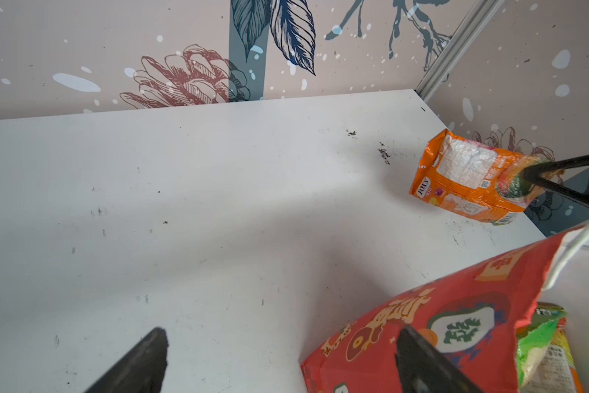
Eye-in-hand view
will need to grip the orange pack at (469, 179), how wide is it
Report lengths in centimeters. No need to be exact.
11 centimeters

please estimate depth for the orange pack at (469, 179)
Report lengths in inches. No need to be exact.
15 inches

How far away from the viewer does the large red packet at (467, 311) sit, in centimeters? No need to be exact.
18 centimeters

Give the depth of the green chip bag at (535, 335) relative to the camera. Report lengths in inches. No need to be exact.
8 inches

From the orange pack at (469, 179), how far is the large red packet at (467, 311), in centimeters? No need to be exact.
27 centimeters

